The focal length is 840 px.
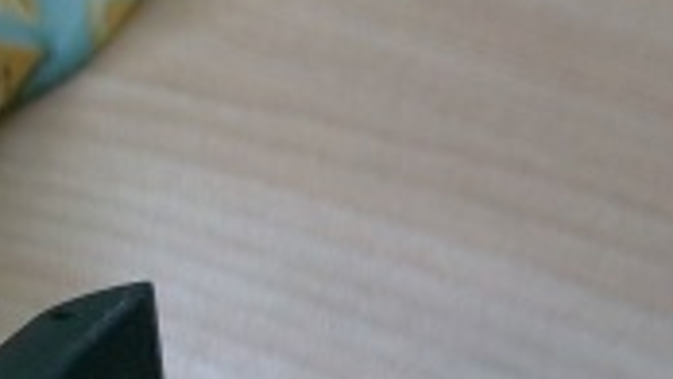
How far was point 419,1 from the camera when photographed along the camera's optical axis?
179mm

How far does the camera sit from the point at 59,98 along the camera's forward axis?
178 millimetres

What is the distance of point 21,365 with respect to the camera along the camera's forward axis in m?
0.078

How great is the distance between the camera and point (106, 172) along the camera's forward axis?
0.547 feet

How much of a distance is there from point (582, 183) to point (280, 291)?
0.058 meters

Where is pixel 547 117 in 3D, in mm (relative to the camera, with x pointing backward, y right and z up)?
(-160, 41, 14)

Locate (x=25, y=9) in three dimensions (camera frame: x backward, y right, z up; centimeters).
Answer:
(-17.4, -5.9, 3.4)

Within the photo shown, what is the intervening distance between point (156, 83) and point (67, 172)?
0.98 inches

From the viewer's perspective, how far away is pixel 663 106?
0.158m

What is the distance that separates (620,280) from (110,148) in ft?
0.325

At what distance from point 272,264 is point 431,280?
2.8cm

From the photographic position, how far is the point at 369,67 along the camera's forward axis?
0.563 ft

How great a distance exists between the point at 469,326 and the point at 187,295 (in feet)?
0.163

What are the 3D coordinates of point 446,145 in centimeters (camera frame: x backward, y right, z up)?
(-16.0, 2.1, 0.8)

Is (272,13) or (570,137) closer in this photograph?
(570,137)

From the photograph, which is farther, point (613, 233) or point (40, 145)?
point (40, 145)

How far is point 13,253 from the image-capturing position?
16.0cm

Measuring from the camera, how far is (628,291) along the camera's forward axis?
0.457ft

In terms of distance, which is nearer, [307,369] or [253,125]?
[307,369]

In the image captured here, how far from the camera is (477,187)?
154 millimetres

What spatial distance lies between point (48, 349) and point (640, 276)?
0.325 feet
